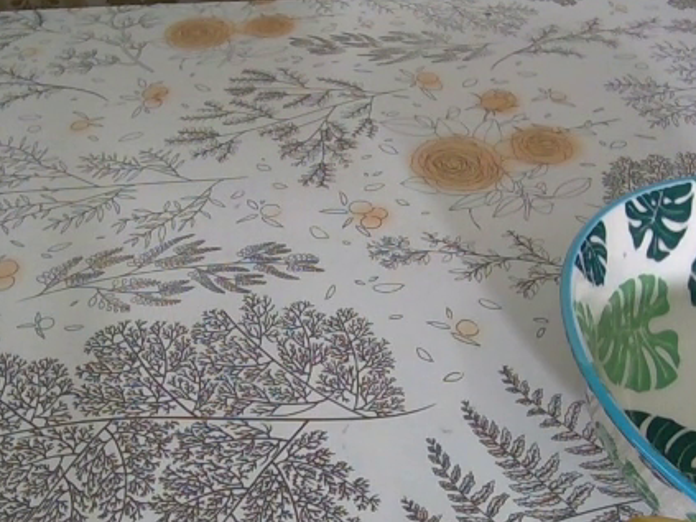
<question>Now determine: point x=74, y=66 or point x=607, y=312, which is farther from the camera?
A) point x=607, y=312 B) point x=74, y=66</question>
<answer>B</answer>
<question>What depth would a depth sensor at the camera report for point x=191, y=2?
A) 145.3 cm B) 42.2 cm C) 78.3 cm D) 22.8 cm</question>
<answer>B</answer>
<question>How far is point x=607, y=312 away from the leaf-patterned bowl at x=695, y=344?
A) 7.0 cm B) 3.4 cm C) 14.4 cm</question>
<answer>B</answer>
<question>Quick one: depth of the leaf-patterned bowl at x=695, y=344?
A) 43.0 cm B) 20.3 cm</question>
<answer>B</answer>
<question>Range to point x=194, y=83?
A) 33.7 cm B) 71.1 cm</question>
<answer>A</answer>
